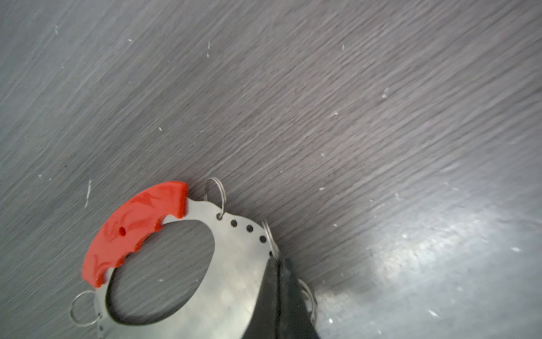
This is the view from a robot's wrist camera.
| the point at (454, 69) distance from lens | 8.7 centimetres. |
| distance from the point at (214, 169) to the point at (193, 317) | 9.2 centimetres. |
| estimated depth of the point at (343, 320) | 10.4 centimetres. |
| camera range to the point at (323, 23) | 10.1 centimetres. |
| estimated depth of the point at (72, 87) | 14.8 centimetres. |
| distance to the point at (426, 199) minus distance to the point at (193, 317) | -3.2 centimetres. |
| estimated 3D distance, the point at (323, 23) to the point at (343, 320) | 15.1 centimetres. |
